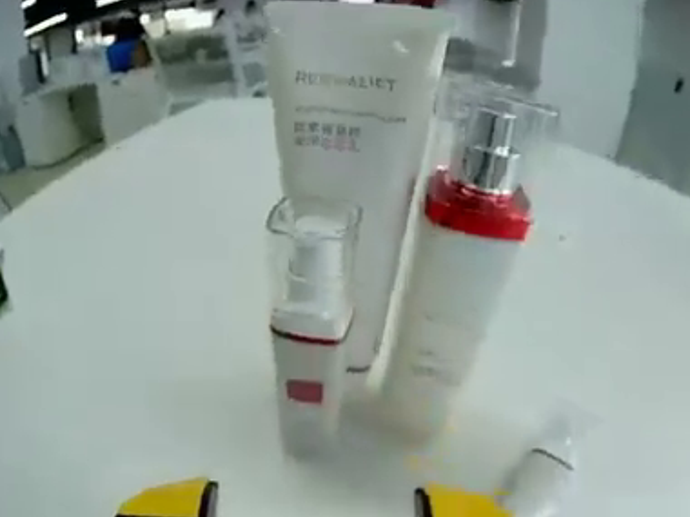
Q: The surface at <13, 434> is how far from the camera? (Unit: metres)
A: 0.148 metres
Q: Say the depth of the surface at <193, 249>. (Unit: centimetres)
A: 32.0 centimetres
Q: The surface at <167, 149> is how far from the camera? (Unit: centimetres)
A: 56.5 centimetres
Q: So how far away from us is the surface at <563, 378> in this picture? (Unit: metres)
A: 0.227 metres
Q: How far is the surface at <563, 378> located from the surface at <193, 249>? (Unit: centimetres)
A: 31.4 centimetres
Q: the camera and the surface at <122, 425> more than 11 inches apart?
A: No
